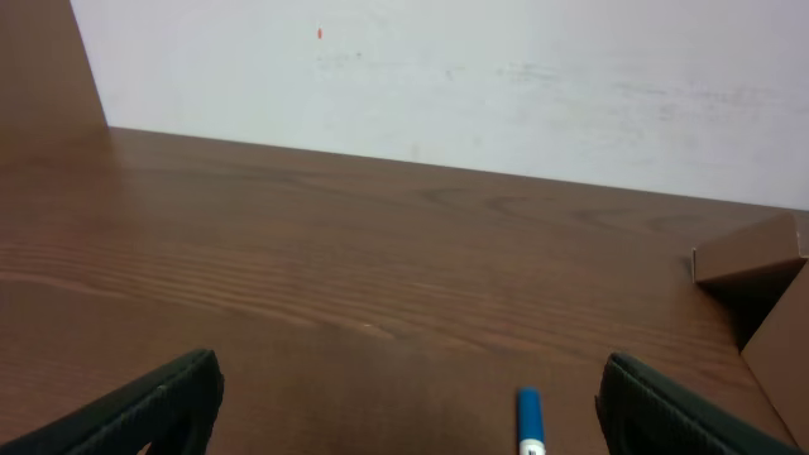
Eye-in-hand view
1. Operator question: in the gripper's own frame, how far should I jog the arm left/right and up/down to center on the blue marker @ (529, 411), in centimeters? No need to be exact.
Move 8 centimeters to the right and 15 centimeters down.
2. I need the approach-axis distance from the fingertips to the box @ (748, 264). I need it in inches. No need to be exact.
9 inches more.
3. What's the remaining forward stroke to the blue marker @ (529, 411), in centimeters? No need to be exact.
The blue marker @ (529, 411): 12 centimeters.
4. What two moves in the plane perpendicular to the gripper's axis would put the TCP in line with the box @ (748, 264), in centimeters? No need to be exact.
To line the gripper up with the box @ (748, 264) in its own frame, it should move 28 centimeters to the right and 10 centimeters down.
